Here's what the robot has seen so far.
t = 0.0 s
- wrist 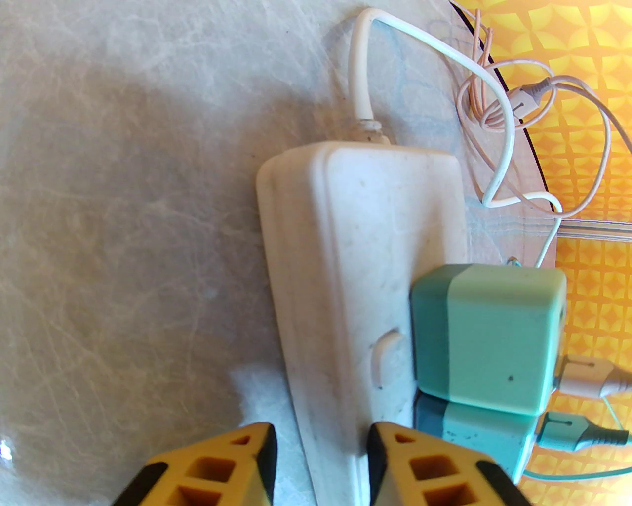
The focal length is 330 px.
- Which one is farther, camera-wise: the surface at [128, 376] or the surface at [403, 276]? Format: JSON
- {"estimate": "surface at [403, 276]"}
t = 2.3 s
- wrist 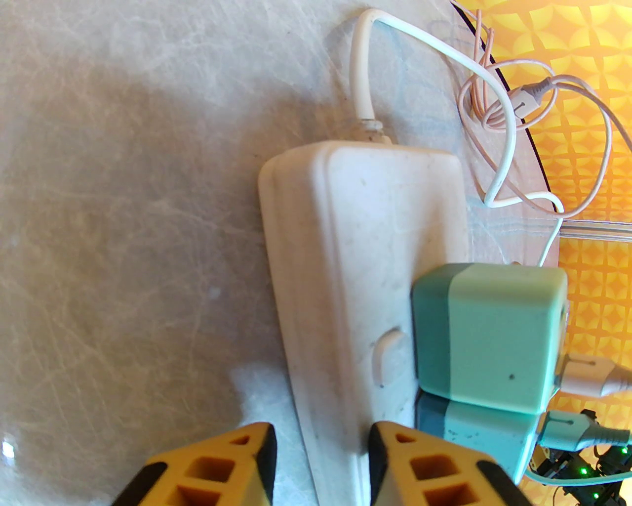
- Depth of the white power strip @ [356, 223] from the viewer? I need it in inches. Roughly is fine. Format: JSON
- {"estimate_in": 3}
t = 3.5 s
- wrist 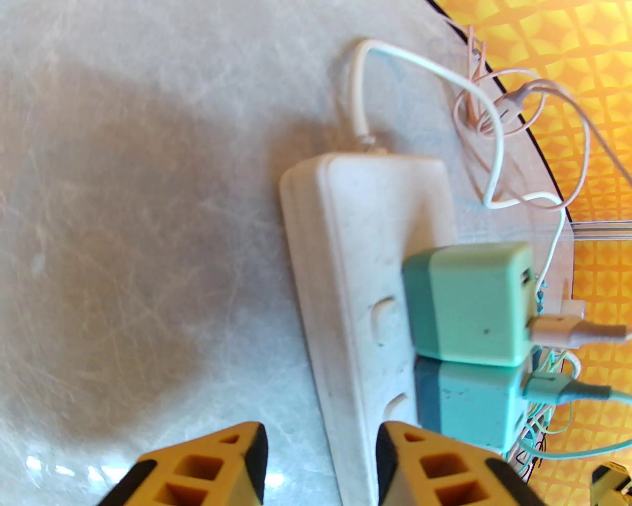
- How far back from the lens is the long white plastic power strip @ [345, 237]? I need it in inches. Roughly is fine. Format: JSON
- {"estimate_in": 4}
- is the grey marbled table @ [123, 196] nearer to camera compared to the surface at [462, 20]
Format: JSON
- {"estimate": true}
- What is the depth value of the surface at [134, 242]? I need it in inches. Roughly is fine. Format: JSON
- {"estimate_in": 4}
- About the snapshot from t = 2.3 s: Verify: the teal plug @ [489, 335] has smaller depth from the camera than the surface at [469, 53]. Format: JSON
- {"estimate": true}
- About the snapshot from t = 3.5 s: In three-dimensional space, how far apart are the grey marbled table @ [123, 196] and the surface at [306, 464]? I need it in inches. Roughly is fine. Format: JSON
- {"estimate_in": 5}
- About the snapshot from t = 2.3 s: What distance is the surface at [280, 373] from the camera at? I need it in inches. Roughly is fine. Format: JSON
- {"estimate_in": 4}
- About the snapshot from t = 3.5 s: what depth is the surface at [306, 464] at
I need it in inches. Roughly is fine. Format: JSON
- {"estimate_in": 5}
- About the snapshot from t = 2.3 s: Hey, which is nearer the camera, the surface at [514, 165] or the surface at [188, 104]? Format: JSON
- {"estimate": "surface at [188, 104]"}
